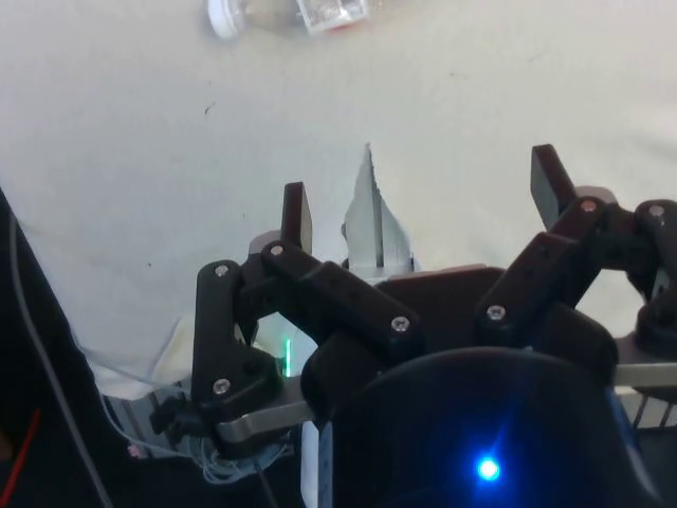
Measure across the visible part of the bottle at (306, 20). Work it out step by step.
Physical span ≈ 12.1 cm
Opposite edges: (209, 20), (362, 20)
Span in the image = 362 - 209 = 153 px
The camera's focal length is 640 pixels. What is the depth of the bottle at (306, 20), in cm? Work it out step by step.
Depth = focal length × physical span / span in the image = 640 × 12.1 / 153 = 50.6 cm
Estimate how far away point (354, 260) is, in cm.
73.5
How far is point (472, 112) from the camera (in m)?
0.62
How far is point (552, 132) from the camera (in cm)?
63.2
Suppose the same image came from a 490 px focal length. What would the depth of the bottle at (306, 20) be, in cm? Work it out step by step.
Depth = focal length × physical span / span in the image = 490 × 12.1 / 153 = 38.8 cm
